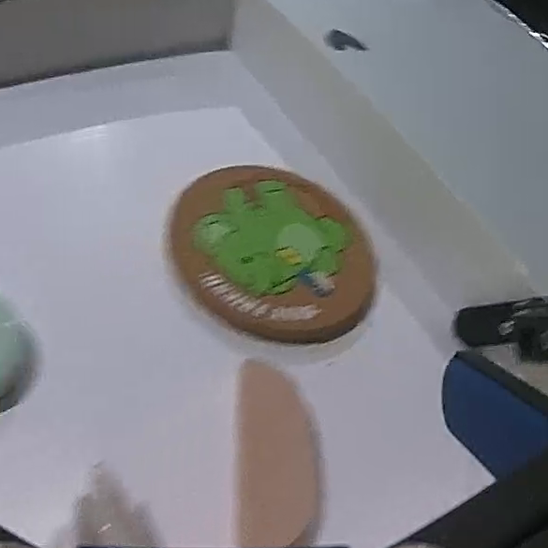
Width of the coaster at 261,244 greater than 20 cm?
Nope

